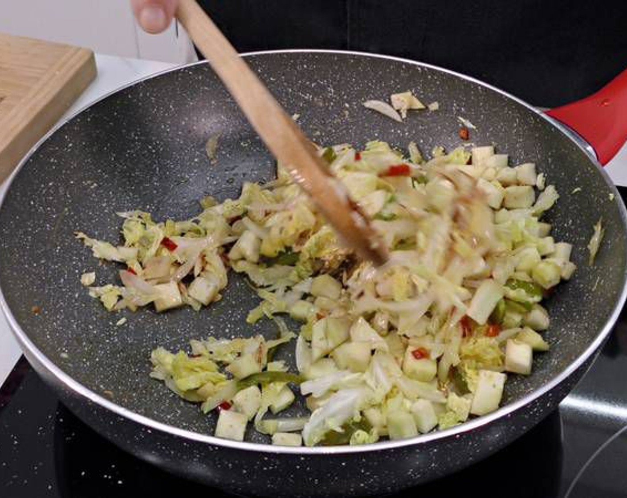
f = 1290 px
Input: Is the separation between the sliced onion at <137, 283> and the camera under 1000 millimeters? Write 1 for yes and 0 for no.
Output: 1
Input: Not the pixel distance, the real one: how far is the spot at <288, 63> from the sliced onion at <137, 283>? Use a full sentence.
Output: The straight-line distance between the spot at <288, 63> and the sliced onion at <137, 283> is 142 millimeters.
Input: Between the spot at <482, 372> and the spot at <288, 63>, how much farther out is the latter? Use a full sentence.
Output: The extra depth of the spot at <288, 63> over the spot at <482, 372> is 116 millimeters.
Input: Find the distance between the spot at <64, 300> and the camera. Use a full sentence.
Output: The camera is separated from the spot at <64, 300> by 580 millimeters.
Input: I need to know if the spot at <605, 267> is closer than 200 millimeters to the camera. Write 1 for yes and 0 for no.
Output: 0
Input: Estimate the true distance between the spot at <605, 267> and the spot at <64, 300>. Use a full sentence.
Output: Measured in 3D, the distance from the spot at <605, 267> to the spot at <64, 300> is 240 millimeters.
